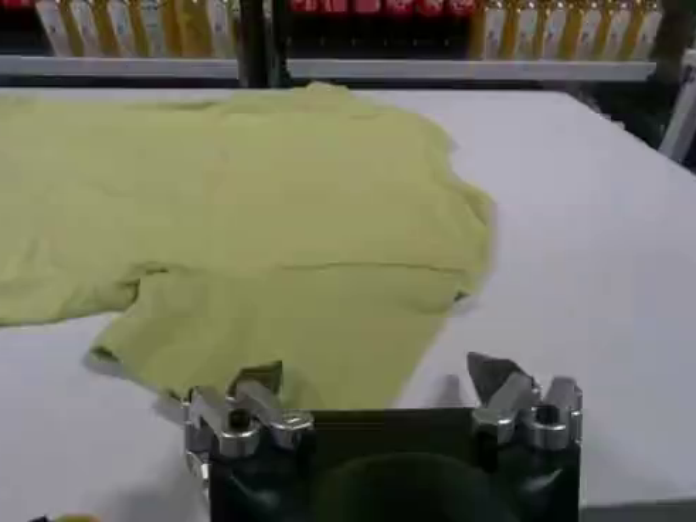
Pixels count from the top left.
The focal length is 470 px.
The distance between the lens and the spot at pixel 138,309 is 26.4 cm.
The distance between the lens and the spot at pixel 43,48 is 109.3 cm.
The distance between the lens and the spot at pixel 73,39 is 108.1 cm.
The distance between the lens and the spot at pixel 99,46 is 108.7 cm.
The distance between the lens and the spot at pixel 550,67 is 109.5 cm.
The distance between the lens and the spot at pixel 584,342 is 25.5 cm.
